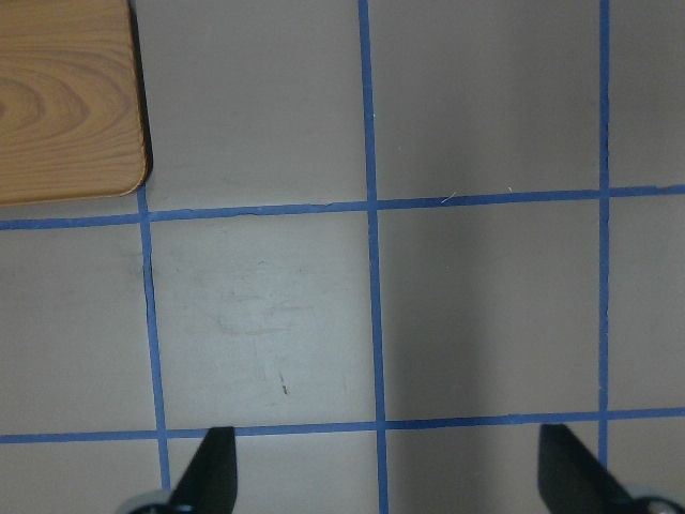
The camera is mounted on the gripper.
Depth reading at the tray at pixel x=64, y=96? about 511 millimeters
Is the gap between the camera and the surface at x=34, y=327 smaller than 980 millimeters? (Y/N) Y
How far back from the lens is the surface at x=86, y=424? about 547 millimeters
